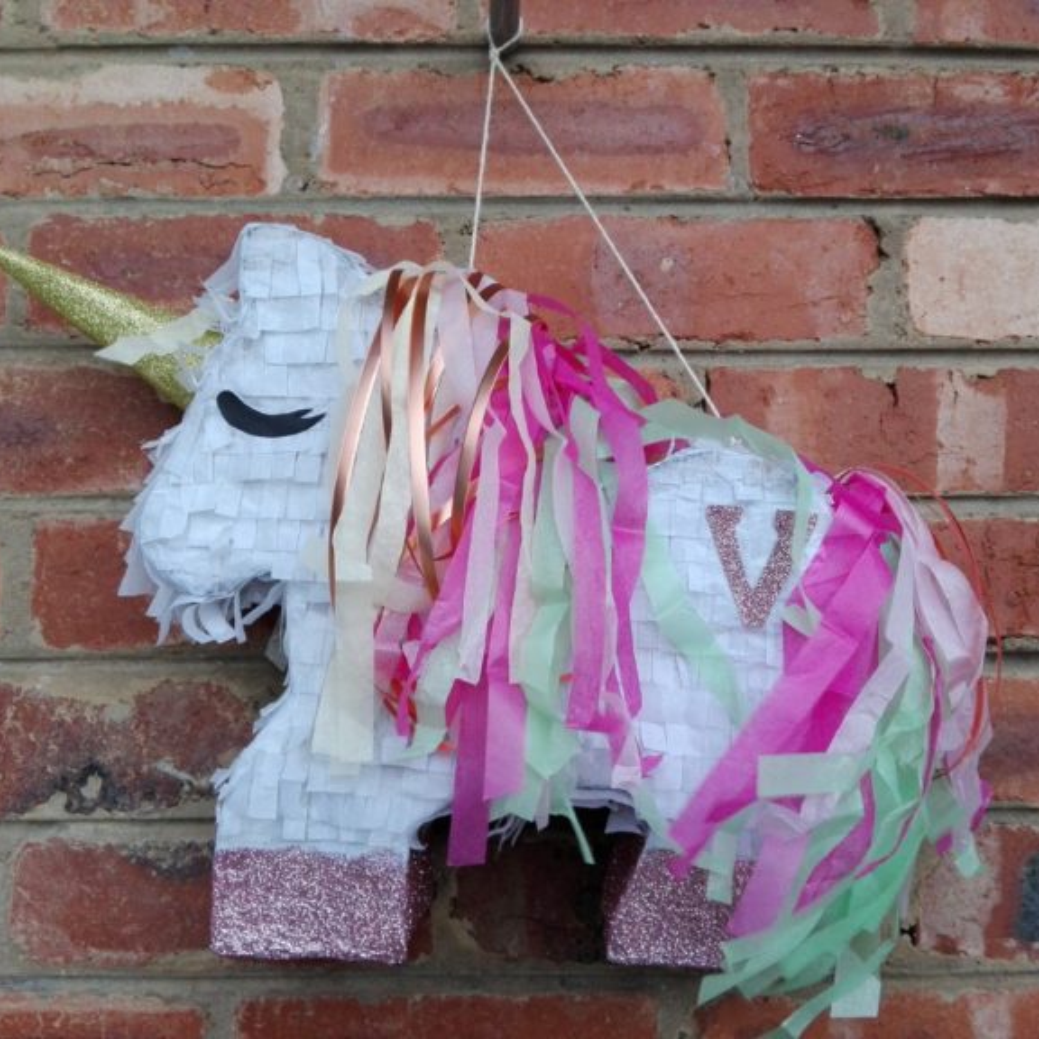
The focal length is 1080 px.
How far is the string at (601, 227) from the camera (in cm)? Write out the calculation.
Endpoints: (519, 24), (719, 417)
Physical size ≈ 22.1 cm
Apparent size = √((719 − 519)² + (417 − 24)²) = 441 px
Distance from the camera = focal length × physical size ÷ apparent size = 1080 × 22.1 ÷ 441 = 54.1 cm
